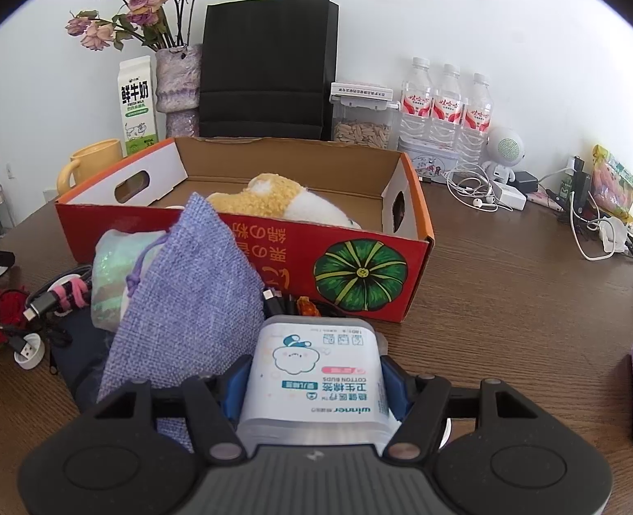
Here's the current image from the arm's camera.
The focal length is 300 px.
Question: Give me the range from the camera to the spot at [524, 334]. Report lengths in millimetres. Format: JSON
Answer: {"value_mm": 211}

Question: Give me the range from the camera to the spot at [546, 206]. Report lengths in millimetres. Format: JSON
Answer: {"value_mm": 519}

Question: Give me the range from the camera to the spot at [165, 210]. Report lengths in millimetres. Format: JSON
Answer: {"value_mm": 191}

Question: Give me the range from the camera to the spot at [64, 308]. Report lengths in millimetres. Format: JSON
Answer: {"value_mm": 154}

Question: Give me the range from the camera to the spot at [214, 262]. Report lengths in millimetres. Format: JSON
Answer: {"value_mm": 152}

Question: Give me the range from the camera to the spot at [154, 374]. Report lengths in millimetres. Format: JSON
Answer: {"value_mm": 103}

